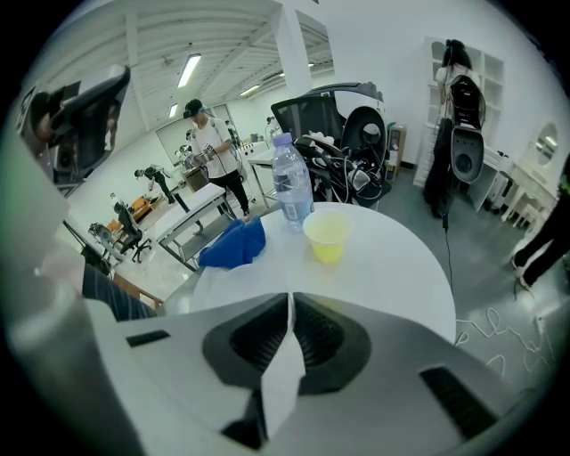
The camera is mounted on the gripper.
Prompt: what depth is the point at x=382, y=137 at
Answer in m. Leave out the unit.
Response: 0.560

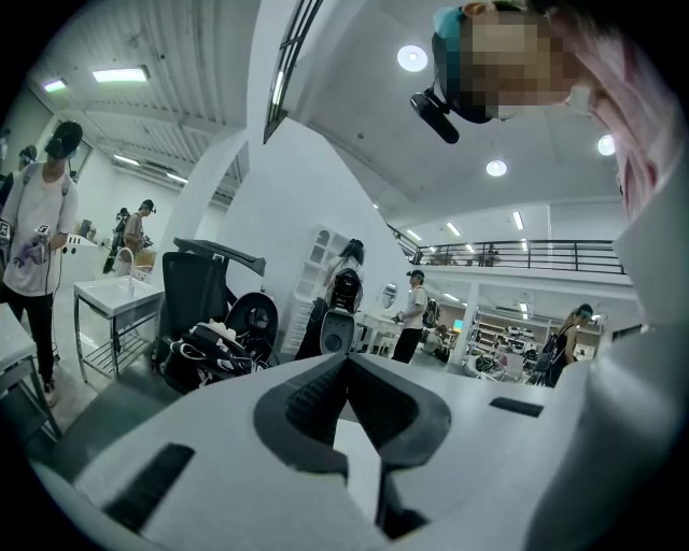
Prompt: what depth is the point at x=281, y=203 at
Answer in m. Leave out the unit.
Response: 2.259

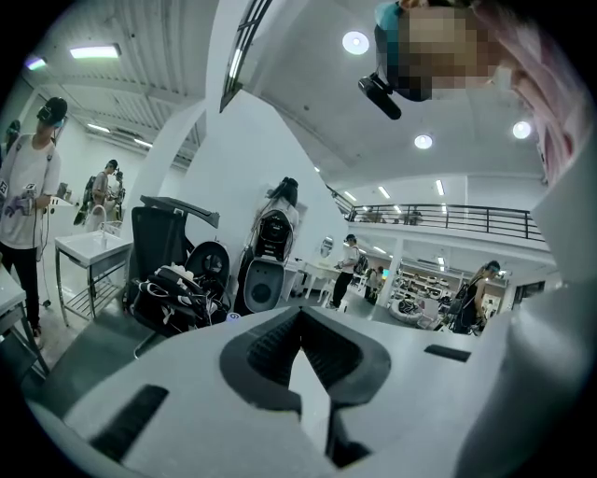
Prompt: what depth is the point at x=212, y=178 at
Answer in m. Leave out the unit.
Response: 2.004

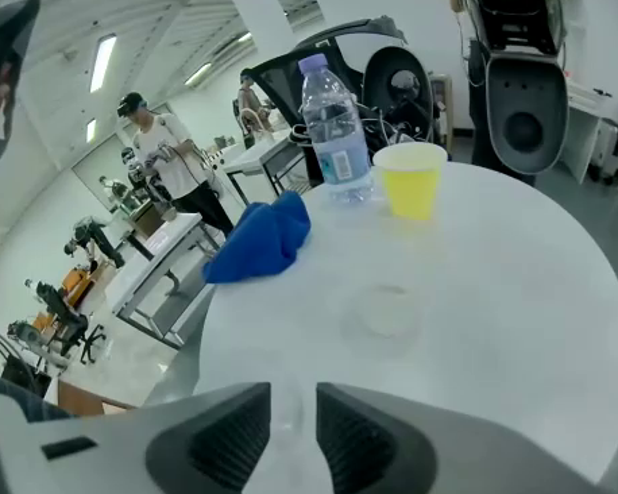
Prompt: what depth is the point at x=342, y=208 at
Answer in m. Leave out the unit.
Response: 0.296

